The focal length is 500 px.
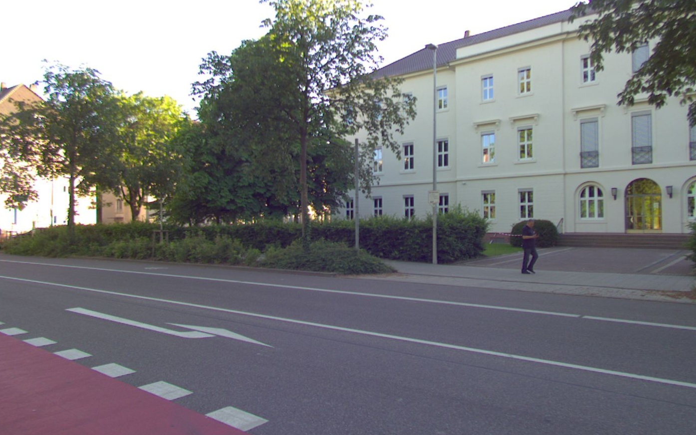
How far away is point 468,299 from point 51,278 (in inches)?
483

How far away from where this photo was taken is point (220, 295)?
1074 centimetres

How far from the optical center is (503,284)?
13.7 metres

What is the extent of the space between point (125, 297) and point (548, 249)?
22.9 metres

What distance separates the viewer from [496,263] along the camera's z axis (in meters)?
20.5

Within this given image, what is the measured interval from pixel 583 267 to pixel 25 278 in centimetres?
1847

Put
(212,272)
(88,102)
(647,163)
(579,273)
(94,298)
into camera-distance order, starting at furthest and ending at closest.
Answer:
1. (647,163)
2. (88,102)
3. (212,272)
4. (579,273)
5. (94,298)

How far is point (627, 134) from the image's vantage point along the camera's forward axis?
1166 inches

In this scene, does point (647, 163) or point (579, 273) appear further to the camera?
point (647, 163)

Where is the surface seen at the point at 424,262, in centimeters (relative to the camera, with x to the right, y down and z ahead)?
(313, 179, 2048)

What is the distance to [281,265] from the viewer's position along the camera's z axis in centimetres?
1710

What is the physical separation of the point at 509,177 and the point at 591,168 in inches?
200

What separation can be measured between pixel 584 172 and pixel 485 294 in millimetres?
23453

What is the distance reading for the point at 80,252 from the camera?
25489 millimetres

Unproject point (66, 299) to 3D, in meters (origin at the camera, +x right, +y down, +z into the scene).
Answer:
(-5.64, 1.60, 9.82)

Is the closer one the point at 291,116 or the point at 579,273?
the point at 579,273

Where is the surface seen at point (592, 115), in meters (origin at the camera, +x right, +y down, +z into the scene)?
(14.98, -6.08, 30.84)

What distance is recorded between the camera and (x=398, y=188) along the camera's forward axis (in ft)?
132

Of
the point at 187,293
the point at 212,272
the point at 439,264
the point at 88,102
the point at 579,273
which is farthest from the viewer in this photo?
the point at 88,102

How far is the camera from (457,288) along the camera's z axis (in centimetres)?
1243

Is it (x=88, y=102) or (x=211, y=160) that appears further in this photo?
(x=211, y=160)

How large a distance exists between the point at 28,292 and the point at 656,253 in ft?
81.5

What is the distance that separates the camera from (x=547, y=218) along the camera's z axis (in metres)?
32.4
